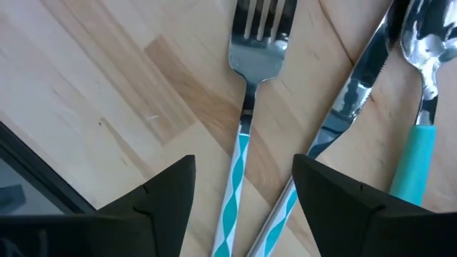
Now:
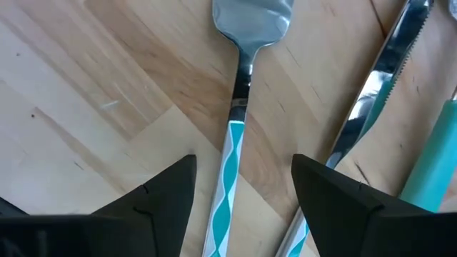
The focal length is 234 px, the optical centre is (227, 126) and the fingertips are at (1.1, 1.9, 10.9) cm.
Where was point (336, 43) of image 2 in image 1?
[319, 76]
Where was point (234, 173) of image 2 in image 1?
[240, 175]
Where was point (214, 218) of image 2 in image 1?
[224, 214]
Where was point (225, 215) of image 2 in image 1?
[232, 210]
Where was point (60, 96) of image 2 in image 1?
[119, 110]
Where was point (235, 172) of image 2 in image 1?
[241, 174]
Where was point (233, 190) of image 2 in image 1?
[240, 189]
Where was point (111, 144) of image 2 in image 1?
[150, 147]
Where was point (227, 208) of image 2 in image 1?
[234, 204]
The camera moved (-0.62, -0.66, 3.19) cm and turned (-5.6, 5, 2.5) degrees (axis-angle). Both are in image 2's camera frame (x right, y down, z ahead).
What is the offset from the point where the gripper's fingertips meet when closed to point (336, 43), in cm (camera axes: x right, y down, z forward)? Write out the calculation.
In image 1: (319, 76)
Lens distortion: small
Corrected for the turn = (319, 76) rotated by (5.6, -5, -2.5) degrees = (296, 50)
Disparity in x = 296 − 336 = -40 px
Pixels from centre = 296 − 227 = 69 px
Depth = (focal length × move right − pixels from centre × move ahead) / disparity = (234 × (-0.62) − 69 × 3.19) / (-40) = (-145.08 − 220.11) / (-40) = -365.19 / (-40) = 9.1 cm
Right of the camera = (x − centre x) × depth / focal length = (336 − 227) × 9.1 / 234 = 4.2 cm
Down from the camera = (y − centre y) × depth / focal length = (43 − 126) × 9.1 / 234 = -3.2 cm
Offset = (right, down, depth) − fingertips = (4.2, -3.2, 9.1) − (1.1, 1.9, 10.9) = (3.1, -5.1, -1.8) cm
Between the fingers? no
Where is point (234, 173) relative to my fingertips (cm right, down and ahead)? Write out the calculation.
In image 1: (240, 175)
Lens distortion: small
Corrected for the turn = (240, 175) rotated by (5.6, -5, -2.5) degrees = (221, 151)
Disparity in y = 151 − 173 = -22 px
Pixels from centre = 151 − 126 = 25 px
Depth = (focal length × move down − pixels from centre × move ahead) / disparity = (234 × (-0.66) − 25 × 3.19) / (-22) = (-154.44 − 79.75) / (-22) = -234.19 / (-22) = 10.6 cm
Right of the camera = (x − centre x) × depth / focal length = (234 − 227) × 10.6 / 234 = 0.3 cm
Down from the camera = (y − centre y) × depth / focal length = (173 − 126) × 10.6 / 234 = 2.1 cm
Offset = (right, down, depth) − fingertips = (0.3, 2.1, 10.6) − (1.1, 1.9, 10.9) = (-0.8, 0.2, -0.3) cm
Between the fingers? yes
